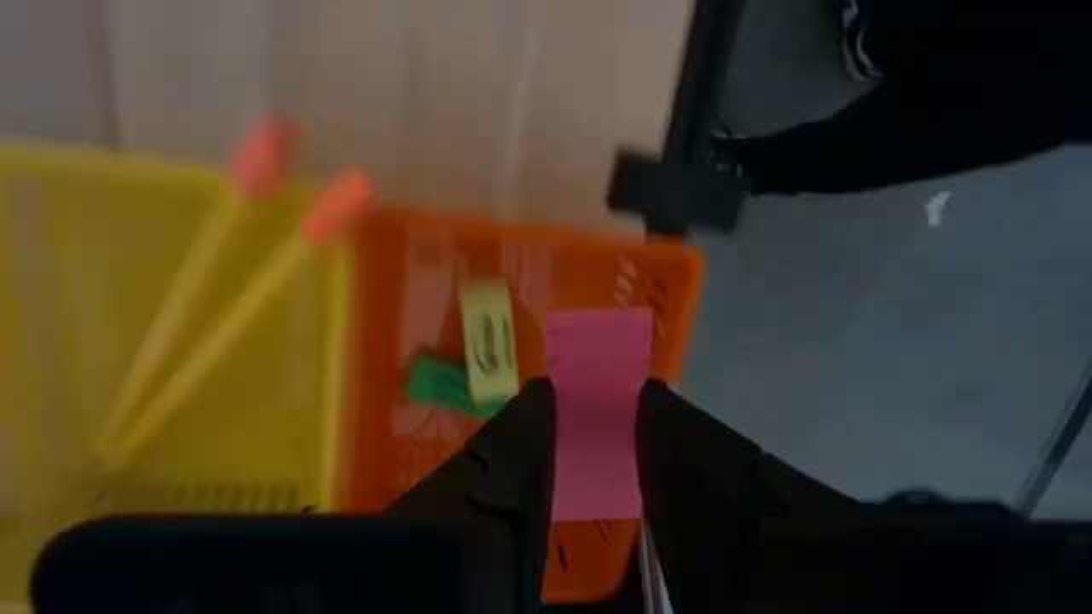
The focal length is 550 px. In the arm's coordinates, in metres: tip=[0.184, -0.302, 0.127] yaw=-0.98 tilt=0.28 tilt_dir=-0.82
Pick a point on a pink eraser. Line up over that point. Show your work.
Pink eraser: pixel (596, 406)
Where the gripper would land: (600, 408)
Gap right in the image ≈ -0.002 m
Gap up in the image ≈ 0.002 m
Image right, in the arm's axes = (cos(yaw), sin(yaw)) = (cos(-0.98), sin(-0.98)) = (0.557, -0.830)
Image up, in the arm's axes = (-sin(yaw), cos(yaw)) = (0.830, 0.557)
Move = gap right * image right + gap up * image up = -0.002 * (0.557, -0.830) + 0.002 * (0.830, 0.557) = (0.001, 0.003) m
Goal = tip + move = (0.184, -0.302) + (0.001, 0.003) = (0.185, -0.299) m
Length of the move = sqrt(0.001^2 + 0.003^2) = 0.003 m
Lined up already (within 0.02 m)? 0.003 < 0.02, so yes
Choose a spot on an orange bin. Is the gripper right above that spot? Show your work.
Orange bin: pixel (587, 292)
Where the gripper would land: (600, 408)
Gap right in the image ≈ 0.044 m (as if seen from straight overhead; perspective puts the point's pixel left of the landing spot)
Gap up in the image ≈ -0.015 m (as if seen from straight overhead; perspective puts the point's pixel above the landing spot)
Image right, in the arm's axes = (cos(yaw), sin(yaw)) = (cos(-0.98), sin(-0.98)) = (0.557, -0.830)
Image up, in the arm's axes = (-sin(yaw), cos(yaw)) = (0.830, 0.557)
Move = gap right * image right + gap up * image up = 0.044 * (0.557, -0.830) + (-0.015) * (0.830, 0.557) = (0.012, -0.045) m
Goal = tip + move = (0.184, -0.302) + (0.012, -0.045) = (0.196, -0.347) m
Length of the move = sqrt(0.012^2 + (-0.045)^2) = 0.047 m
Lined up (within 0.02 m)? 0.047 >= 0.02, so no
